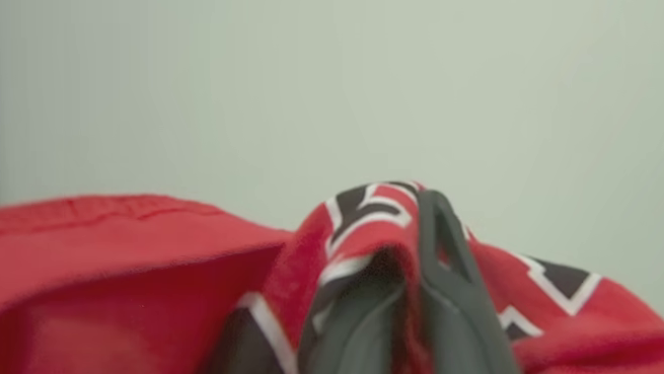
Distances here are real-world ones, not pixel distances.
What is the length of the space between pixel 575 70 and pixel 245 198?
400 millimetres

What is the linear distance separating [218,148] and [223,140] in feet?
0.04

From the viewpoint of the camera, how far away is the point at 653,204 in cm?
47.0

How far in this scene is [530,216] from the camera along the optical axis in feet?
1.67

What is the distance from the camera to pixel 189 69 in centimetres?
66.4

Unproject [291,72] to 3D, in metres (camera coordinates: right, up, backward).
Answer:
(-0.047, 0.139, -0.615)

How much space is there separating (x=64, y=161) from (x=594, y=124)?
662 millimetres

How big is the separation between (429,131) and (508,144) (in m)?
0.09

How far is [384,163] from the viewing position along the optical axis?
56.6cm

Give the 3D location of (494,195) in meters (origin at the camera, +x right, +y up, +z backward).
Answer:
(0.175, -0.008, -0.523)

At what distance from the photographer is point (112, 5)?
74.0 cm

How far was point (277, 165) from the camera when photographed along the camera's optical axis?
2.001 ft

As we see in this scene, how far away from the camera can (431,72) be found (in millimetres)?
553

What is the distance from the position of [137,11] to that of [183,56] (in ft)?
0.38

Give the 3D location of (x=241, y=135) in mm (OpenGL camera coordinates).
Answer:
(-107, 64, -628)

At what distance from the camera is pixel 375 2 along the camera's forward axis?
0.58m

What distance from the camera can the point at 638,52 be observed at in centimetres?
48.1

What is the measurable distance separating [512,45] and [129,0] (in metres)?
0.53
